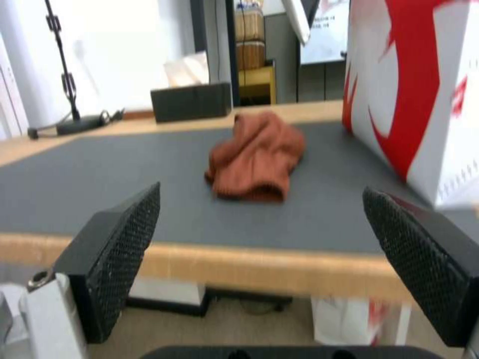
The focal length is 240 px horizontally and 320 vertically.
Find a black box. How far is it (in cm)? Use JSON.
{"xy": [200, 101], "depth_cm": 72.0}
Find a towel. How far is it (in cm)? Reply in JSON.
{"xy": [251, 165], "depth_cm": 28.7}
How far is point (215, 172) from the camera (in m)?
0.286
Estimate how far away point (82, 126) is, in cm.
78.0
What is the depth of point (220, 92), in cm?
70.7
